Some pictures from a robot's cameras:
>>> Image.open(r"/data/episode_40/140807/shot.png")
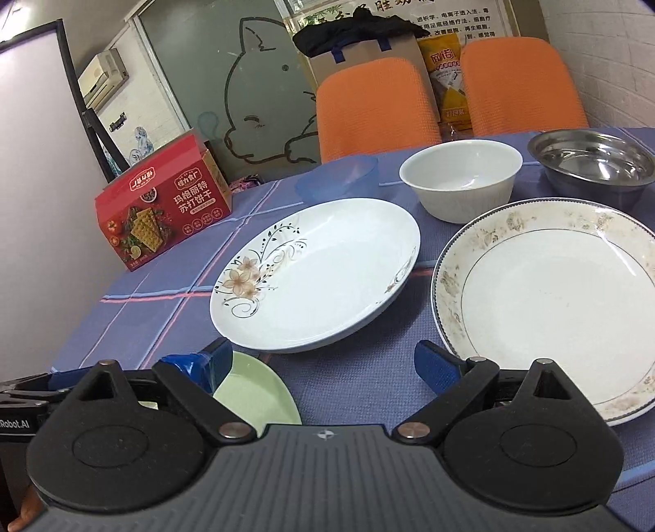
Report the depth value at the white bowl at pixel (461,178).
The depth of the white bowl at pixel (461,178) is 28.7 centimetres.
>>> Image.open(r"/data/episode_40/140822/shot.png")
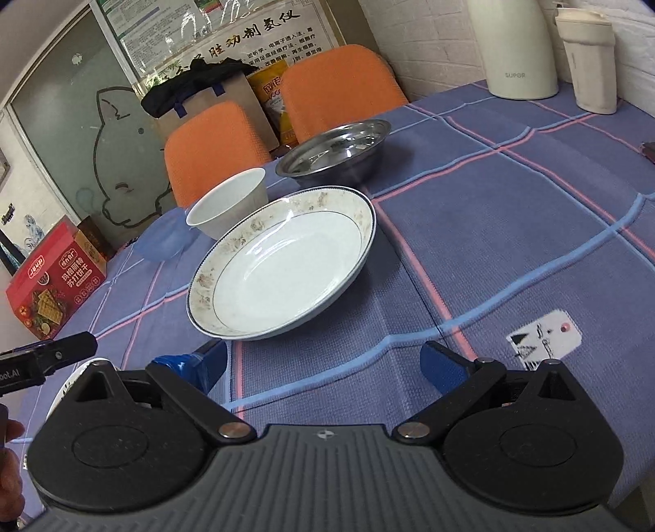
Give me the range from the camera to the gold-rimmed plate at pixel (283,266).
In this image, the depth of the gold-rimmed plate at pixel (283,266) is roughly 27.3 centimetres.
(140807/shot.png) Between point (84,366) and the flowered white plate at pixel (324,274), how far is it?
The real-world distance between the flowered white plate at pixel (324,274) and point (84,366) is approximately 34.9 centimetres.
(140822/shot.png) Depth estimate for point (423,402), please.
From where the picture was taken, point (423,402) is about 13.5 centimetres away.
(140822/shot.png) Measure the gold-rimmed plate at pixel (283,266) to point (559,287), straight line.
The gold-rimmed plate at pixel (283,266) and point (559,287) are 22.0 centimetres apart.
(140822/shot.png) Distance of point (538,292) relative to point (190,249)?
The distance of point (190,249) from point (538,292) is about 40.6 centimetres.
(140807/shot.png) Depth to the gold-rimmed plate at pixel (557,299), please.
The z-distance from the camera to the gold-rimmed plate at pixel (557,299) is 15.4 centimetres.
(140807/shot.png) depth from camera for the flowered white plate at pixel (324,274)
The camera is separated from the flowered white plate at pixel (324,274) by 26.6 centimetres.
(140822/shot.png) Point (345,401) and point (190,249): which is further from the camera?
Comparing point (190,249) and point (345,401), the more distant object is point (190,249).
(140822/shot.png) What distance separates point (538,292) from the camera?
Relative to the camera, point (538,292) sits at a depth of 15.0 centimetres.
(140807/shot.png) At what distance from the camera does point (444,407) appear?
The distance between the lens and point (444,407) is 6.4 centimetres.
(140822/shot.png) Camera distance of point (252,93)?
The distance from the camera to point (252,93) is 104.7 centimetres.
